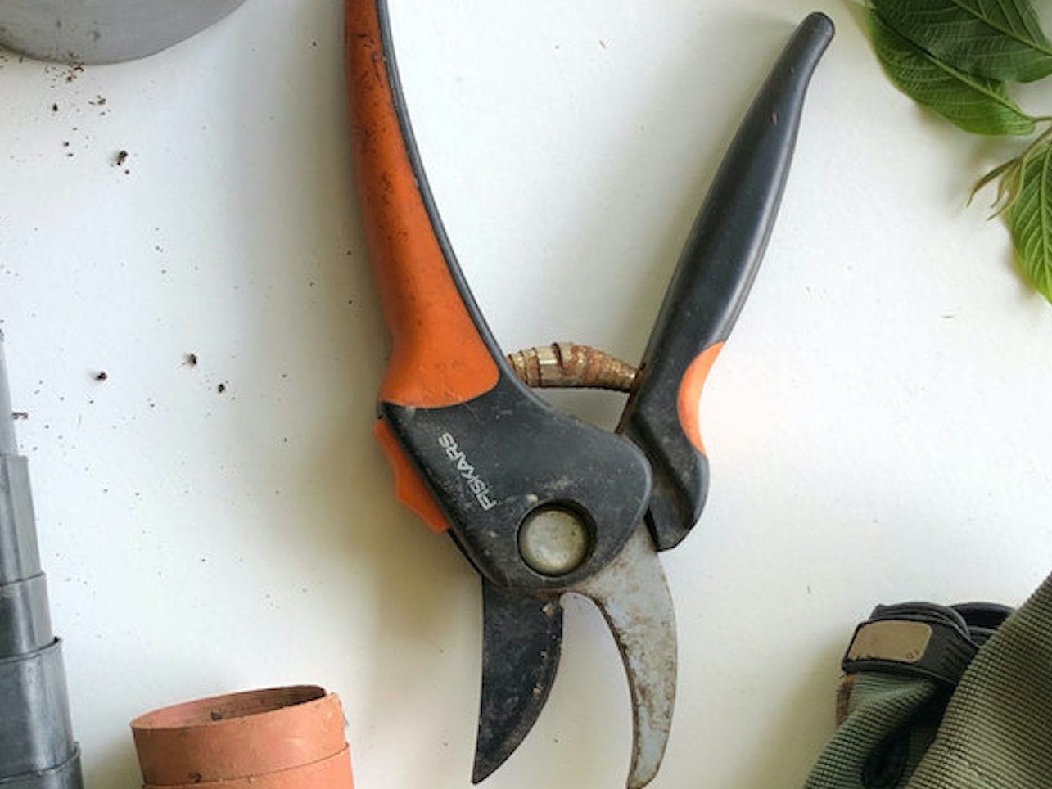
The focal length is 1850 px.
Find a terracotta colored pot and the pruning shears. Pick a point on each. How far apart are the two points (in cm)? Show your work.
Terracotta colored pot: at (239, 735), depth ~ 40.9 cm
Pruning shears: at (526, 444), depth ~ 43.5 cm
Difference in the image plane ~ 9.4 cm
Depth difference = 43.5 - 40.9 = 2.6 cm
Straight-line distance = sqrt(difference in the image plane**2 + depth difference**2) = sqrt(9.4**2 + 2.6**2) = 9.8 cm
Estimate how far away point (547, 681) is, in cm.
45.0
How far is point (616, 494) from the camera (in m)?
0.435
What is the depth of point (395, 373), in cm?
44.2
